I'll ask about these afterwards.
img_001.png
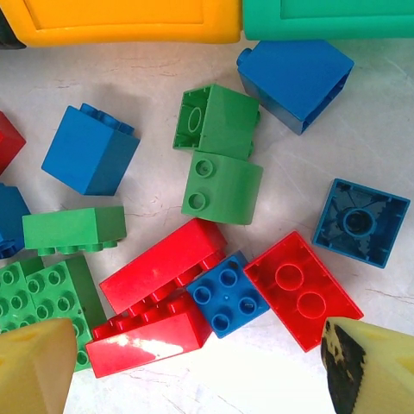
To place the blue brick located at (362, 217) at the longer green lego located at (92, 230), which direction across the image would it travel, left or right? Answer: left
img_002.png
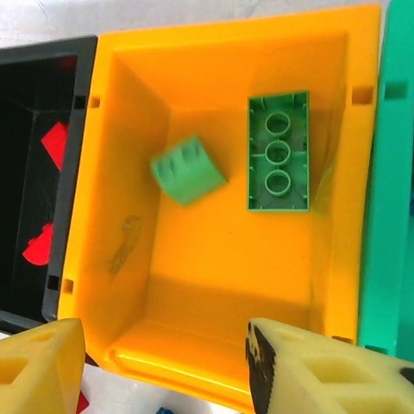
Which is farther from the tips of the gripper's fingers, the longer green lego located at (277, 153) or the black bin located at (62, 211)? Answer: the longer green lego
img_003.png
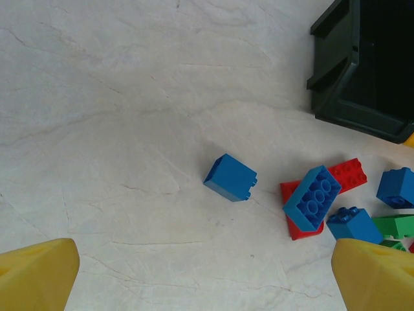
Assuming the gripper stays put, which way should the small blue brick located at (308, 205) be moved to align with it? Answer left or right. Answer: left
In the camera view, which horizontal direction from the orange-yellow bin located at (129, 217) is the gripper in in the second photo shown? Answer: right
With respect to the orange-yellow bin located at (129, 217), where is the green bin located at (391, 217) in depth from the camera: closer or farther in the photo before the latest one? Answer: closer
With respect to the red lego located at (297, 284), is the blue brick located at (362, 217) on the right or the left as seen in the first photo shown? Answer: right
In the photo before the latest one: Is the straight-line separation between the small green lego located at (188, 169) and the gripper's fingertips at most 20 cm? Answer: yes
